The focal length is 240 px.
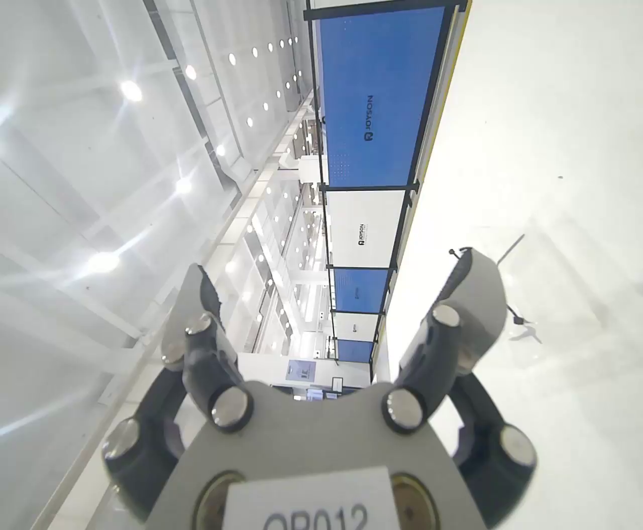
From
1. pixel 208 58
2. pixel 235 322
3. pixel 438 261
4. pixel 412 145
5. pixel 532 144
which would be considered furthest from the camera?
pixel 235 322

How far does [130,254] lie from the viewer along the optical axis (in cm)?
283.1

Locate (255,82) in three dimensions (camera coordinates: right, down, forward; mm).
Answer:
(-1452, -3594, 4774)

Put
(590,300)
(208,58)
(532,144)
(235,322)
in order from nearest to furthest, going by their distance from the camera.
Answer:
1. (590,300)
2. (532,144)
3. (208,58)
4. (235,322)

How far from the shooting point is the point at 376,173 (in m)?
2.423

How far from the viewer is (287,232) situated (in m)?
6.115

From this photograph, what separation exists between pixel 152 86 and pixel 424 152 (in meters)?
3.472

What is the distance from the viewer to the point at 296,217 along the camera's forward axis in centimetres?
608.6

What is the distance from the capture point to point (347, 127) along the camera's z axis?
83.18 inches

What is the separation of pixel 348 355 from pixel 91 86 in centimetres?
546.7

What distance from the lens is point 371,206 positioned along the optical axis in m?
2.691

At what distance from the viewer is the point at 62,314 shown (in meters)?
2.254

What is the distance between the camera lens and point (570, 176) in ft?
0.520

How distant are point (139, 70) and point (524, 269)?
4.177 metres

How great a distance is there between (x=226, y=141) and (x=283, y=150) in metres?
1.608

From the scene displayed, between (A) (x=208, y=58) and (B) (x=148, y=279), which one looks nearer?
(B) (x=148, y=279)

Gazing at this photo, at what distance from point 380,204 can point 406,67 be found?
1255mm

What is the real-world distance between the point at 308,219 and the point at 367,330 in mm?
3313

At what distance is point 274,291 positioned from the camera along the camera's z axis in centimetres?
614.4

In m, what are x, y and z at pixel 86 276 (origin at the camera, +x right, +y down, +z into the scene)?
(-2.592, 0.268, 2.422)

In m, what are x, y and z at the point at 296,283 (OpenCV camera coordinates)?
(-0.737, 0.824, 6.154)

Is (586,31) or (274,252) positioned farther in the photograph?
(274,252)

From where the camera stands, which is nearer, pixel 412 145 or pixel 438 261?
pixel 438 261
